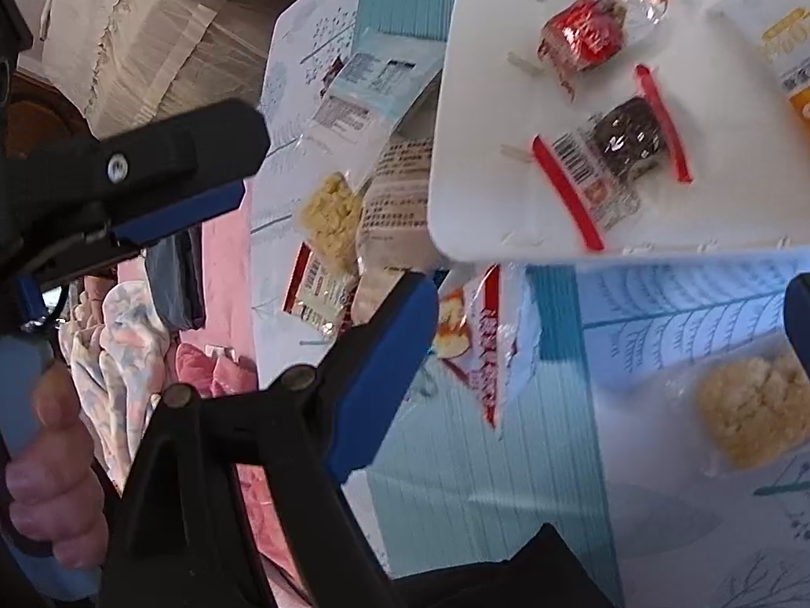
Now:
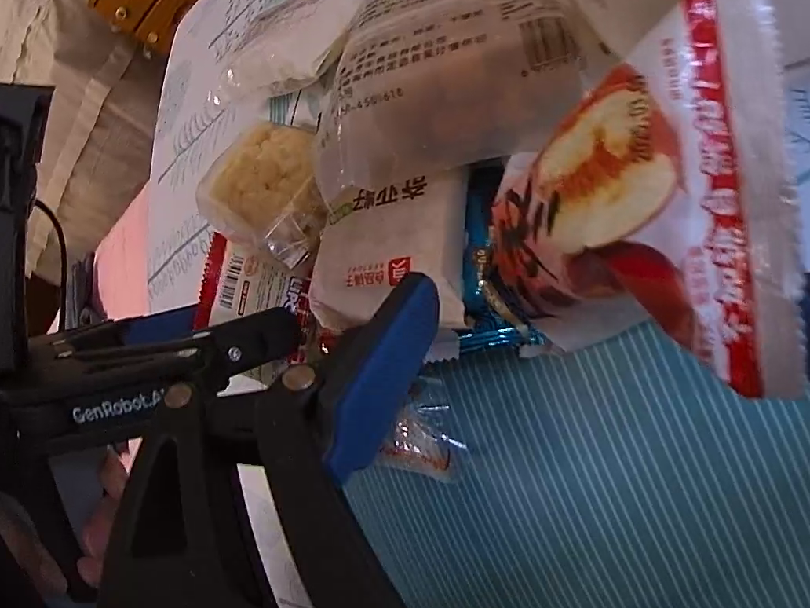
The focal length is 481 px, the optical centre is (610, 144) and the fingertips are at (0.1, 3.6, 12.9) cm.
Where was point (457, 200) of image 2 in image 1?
[424, 285]
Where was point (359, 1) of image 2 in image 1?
[382, 144]
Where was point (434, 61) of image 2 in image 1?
[407, 230]
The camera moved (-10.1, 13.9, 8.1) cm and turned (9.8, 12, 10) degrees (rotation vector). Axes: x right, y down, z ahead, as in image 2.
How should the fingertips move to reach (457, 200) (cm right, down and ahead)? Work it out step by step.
Same point in image 1: (424, 285)
Lens distortion: too large to triangulate
Estimated depth ≈ 15.2 cm
Right of the camera ≈ -5.0 cm
Down from the camera ≈ 1.9 cm
Offset = (right, down, depth) - fingertips = (-5.0, 1.9, 15.2) - (0.1, 3.6, 12.9) = (-5.1, -1.7, 2.3) cm
Is that point where the fingertips would close? no
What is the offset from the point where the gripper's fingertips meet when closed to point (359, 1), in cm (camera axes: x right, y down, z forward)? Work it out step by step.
Same point in image 1: (382, 144)
Lens distortion: too large to triangulate
Estimated depth ≈ 17.5 cm
Right of the camera ≈ -10.5 cm
Down from the camera ≈ -5.9 cm
Offset = (right, down, depth) - fingertips = (-10.5, -5.9, 17.5) - (0.1, 3.6, 12.9) = (-10.6, -9.5, 4.6) cm
Is that point where the fingertips would close? no
